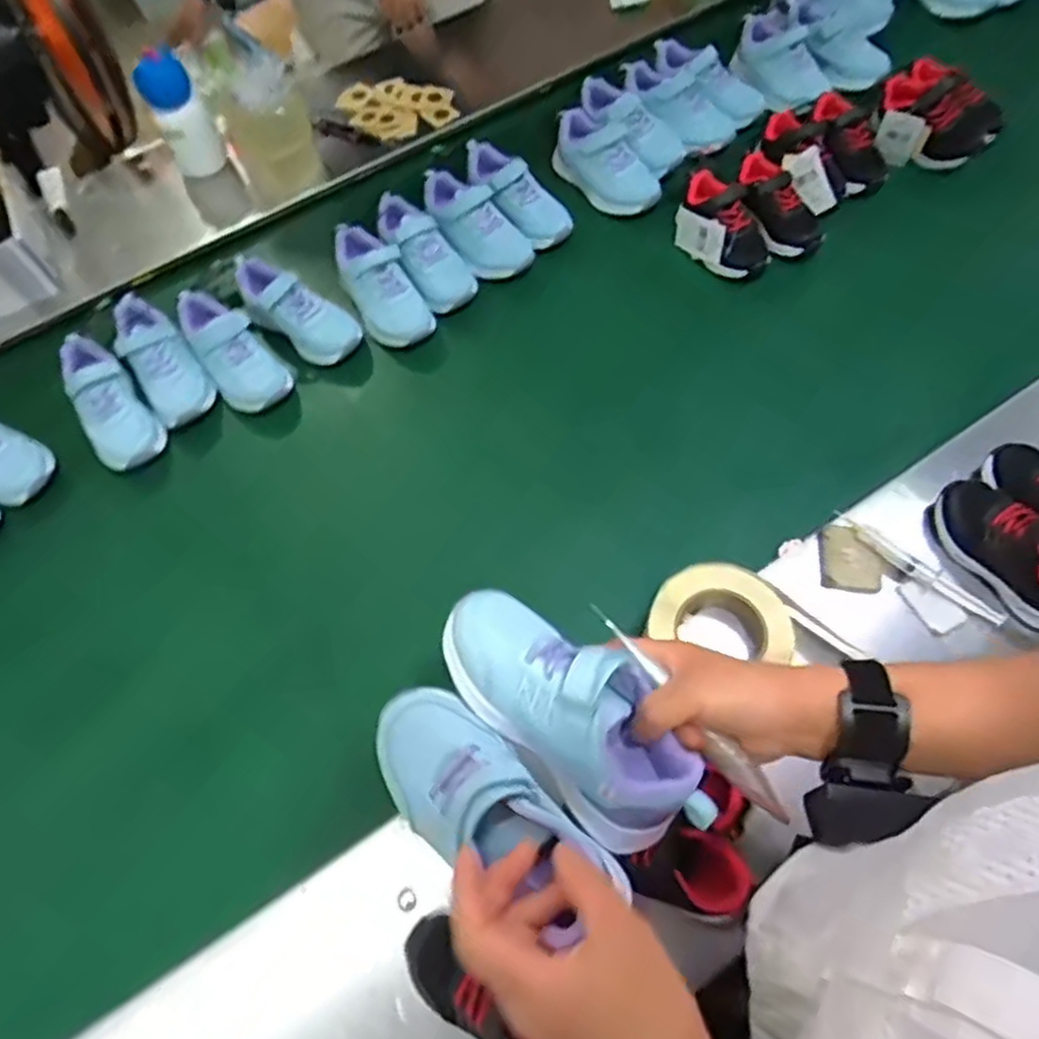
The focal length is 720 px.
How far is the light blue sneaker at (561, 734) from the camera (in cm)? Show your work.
Edges: (462, 597), (673, 821)
True size across the view ~ 18.3 cm
Size in pixels = sqrt((673 - 462)**2 + (821 - 597)**2) = 308 px
Distance from the camera = focal length * true size / size in pixels = 720 * 18.3 / 308 = 42.8 cm
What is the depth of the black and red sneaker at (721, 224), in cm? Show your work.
Edges: (710, 170), (711, 273)
True size across the view ~ 13.1 cm
Size in pixels = sqrt((711 - 710)**2 + (273 - 170)**2) = 103 px
Distance from the camera = focal length * true size / size in pixels = 720 * 13.1 / 103 = 91.6 cm
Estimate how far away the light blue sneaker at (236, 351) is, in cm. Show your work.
Edges: (181, 292), (274, 406)
True size across the view ~ 17.9 cm
Size in pixels = sqrt((274 - 181)**2 + (406 - 292)**2) = 147 px
Distance from the camera = focal length * true size / size in pixels = 720 * 17.9 / 147 = 87.7 cm
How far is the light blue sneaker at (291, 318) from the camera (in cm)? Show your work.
Edges: (235, 261), (355, 350)
True size across the view ~ 18.7 cm
Size in pixels = sqrt((355 - 235)**2 + (350 - 261)**2) = 149 px
Distance from the camera = focal length * true size / size in pixels = 720 * 18.7 / 149 = 90.4 cm
